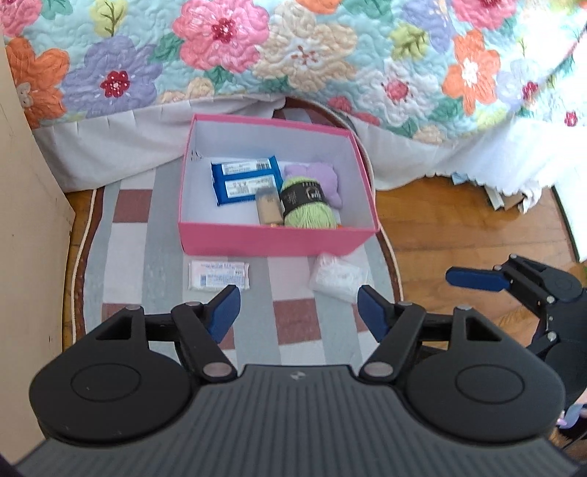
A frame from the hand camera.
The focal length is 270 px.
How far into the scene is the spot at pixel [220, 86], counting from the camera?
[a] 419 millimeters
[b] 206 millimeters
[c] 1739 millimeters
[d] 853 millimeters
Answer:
a
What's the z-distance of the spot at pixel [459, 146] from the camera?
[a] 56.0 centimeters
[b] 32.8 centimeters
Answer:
a
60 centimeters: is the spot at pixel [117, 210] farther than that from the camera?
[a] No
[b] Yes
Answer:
a
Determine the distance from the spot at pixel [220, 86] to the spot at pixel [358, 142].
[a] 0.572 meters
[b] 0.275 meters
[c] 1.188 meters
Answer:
b
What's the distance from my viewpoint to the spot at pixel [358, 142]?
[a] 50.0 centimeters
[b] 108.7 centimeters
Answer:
a
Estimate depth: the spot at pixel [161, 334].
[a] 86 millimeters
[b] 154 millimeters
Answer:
a
